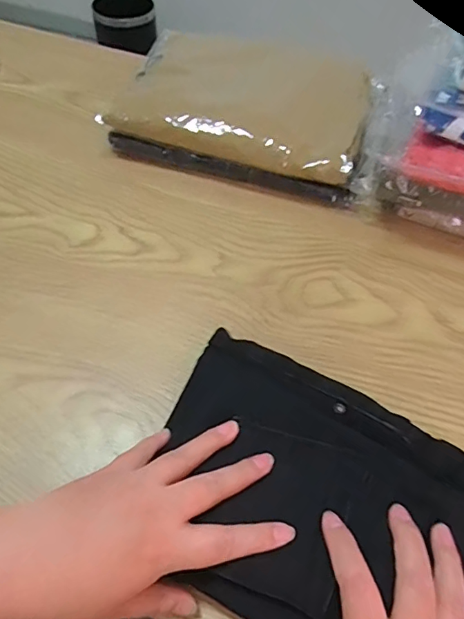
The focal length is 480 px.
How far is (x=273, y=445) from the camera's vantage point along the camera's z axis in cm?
33.3

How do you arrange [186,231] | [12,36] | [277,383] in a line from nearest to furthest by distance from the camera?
[277,383]
[186,231]
[12,36]

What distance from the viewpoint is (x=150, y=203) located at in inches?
20.01

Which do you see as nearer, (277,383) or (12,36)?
(277,383)

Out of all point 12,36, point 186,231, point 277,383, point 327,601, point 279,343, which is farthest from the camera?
point 12,36

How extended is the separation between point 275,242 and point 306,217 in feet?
0.153

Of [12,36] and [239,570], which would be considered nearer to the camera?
[239,570]

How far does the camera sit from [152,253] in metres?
0.469

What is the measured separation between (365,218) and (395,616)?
36.4 centimetres

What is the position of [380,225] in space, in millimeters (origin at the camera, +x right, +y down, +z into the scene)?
(155, -87, 505)

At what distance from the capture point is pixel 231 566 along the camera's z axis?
0.923ft

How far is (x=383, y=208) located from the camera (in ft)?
1.660

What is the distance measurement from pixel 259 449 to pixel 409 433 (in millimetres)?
103

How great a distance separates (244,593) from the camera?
287mm

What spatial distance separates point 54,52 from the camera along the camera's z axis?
0.633 metres

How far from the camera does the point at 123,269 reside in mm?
453

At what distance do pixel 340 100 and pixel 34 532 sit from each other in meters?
0.493

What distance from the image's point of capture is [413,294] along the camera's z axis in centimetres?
45.4

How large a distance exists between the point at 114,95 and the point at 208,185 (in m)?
0.160

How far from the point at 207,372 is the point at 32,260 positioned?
0.215m

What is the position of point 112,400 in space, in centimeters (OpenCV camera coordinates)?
(-9.5, 7.2, 38.5)

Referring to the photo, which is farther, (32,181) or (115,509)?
(32,181)

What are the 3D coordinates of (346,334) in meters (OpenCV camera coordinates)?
(0.101, 0.022, 0.427)
